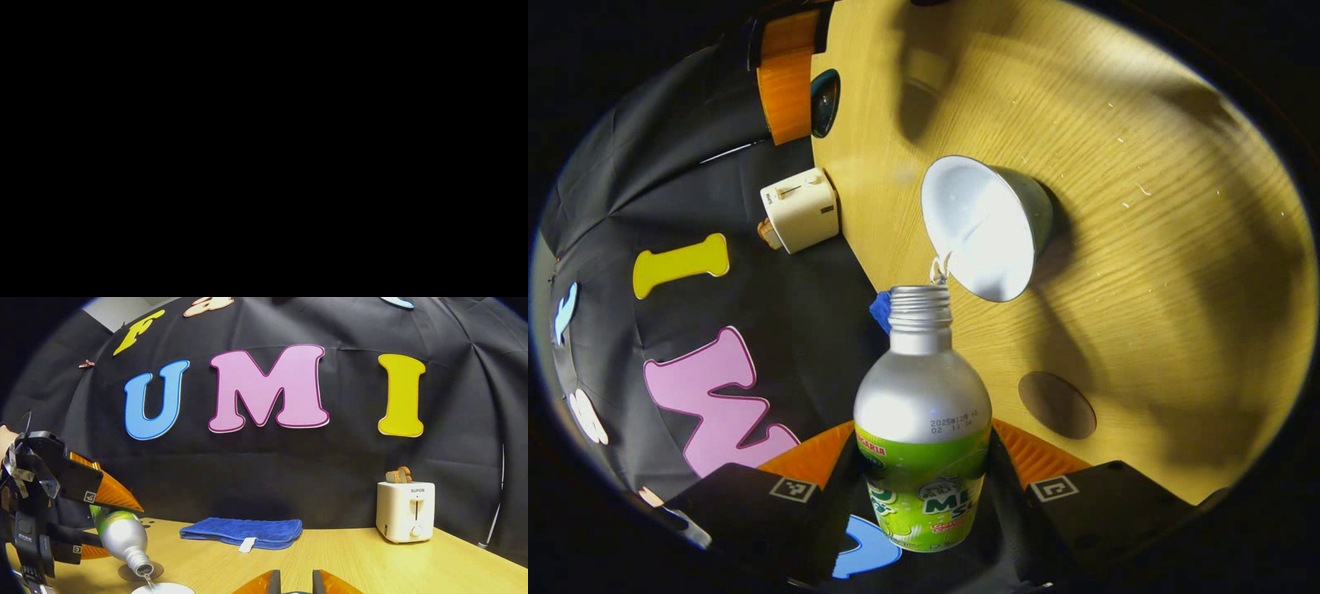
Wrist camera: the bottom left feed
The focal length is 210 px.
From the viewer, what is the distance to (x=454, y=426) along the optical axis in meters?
0.457

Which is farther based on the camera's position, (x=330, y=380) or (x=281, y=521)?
(x=281, y=521)

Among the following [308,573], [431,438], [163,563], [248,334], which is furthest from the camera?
[248,334]

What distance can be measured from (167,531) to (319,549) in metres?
0.527

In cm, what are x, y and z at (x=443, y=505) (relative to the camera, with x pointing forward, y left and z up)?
(44.9, -57.6, -19.1)

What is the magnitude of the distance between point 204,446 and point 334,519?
1.701 feet

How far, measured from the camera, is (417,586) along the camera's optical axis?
171 mm

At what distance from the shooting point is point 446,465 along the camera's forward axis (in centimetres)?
46.8

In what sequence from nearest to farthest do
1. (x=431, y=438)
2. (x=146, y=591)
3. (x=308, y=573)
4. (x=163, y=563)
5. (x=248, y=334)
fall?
(x=146, y=591)
(x=308, y=573)
(x=163, y=563)
(x=431, y=438)
(x=248, y=334)

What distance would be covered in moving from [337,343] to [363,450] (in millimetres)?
415

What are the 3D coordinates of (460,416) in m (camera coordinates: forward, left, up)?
(0.445, -0.632, 0.157)

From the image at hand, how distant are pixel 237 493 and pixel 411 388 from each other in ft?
2.294

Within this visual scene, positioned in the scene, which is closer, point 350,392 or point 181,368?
point 350,392

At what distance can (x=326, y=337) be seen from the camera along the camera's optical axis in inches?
23.05

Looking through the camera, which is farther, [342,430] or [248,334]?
[248,334]

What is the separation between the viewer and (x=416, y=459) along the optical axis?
1.755ft

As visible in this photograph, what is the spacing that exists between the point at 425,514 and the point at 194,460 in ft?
2.374

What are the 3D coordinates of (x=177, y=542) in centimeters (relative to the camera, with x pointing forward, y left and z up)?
(51.1, 27.2, -30.6)

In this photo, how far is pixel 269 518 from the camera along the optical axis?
66.0 centimetres

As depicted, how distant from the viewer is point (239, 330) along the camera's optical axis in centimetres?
64.8

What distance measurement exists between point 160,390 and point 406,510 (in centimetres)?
90.5

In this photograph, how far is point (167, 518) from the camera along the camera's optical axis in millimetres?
752

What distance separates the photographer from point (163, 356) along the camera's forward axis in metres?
0.701
